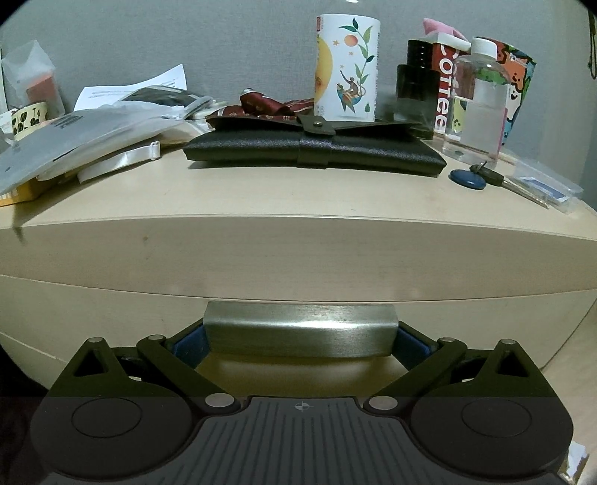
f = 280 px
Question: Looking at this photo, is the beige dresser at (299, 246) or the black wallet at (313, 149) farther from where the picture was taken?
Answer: the black wallet

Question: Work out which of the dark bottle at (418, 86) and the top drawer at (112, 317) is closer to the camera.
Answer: the top drawer

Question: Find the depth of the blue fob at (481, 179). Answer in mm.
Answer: 155 mm

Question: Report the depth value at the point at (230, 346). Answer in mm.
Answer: 122 mm

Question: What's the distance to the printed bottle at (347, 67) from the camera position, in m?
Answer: 0.200 m

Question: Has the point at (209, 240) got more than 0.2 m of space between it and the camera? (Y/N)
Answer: N

